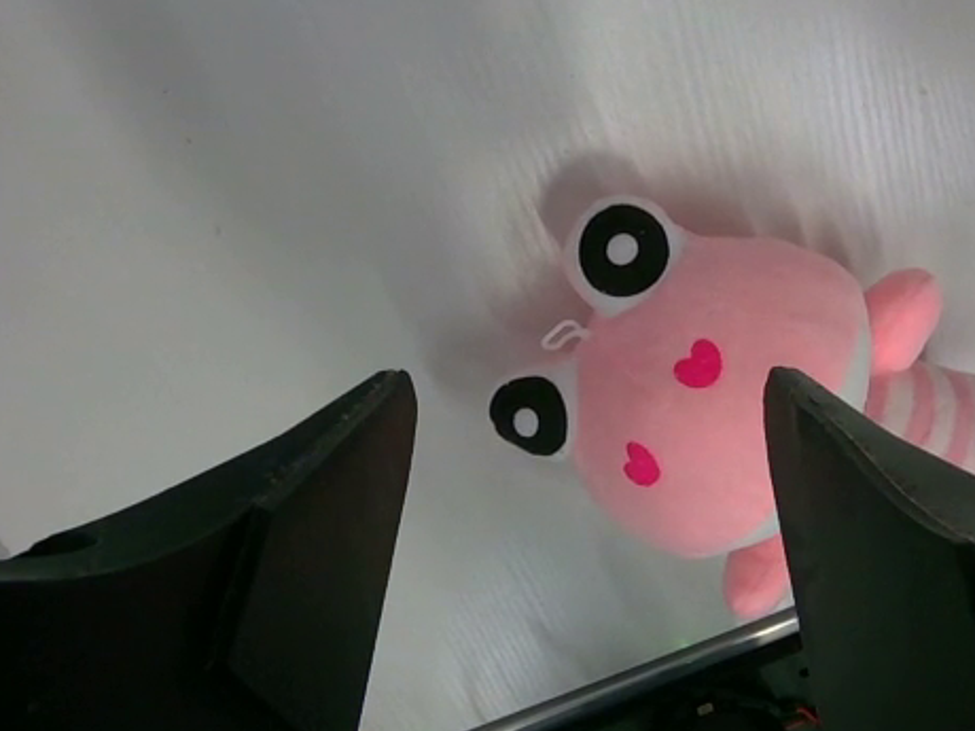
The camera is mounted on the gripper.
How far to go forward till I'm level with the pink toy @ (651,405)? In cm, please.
5.3 centimetres

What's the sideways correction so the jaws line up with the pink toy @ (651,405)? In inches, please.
0.8 inches to the right

